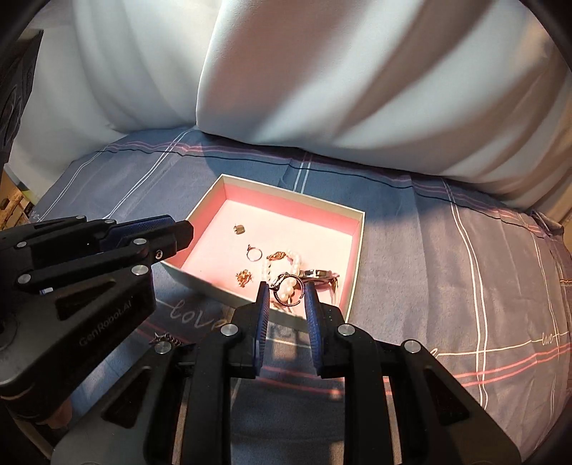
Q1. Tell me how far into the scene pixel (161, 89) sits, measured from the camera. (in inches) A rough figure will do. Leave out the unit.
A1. 13

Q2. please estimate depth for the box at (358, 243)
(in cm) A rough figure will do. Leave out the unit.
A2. 24

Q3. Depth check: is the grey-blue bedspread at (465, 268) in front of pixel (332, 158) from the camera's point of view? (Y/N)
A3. Y

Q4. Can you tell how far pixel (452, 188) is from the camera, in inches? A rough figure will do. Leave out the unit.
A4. 14

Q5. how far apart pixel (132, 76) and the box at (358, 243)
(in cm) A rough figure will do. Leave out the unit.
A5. 52

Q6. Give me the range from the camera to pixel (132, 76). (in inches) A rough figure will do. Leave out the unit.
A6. 11

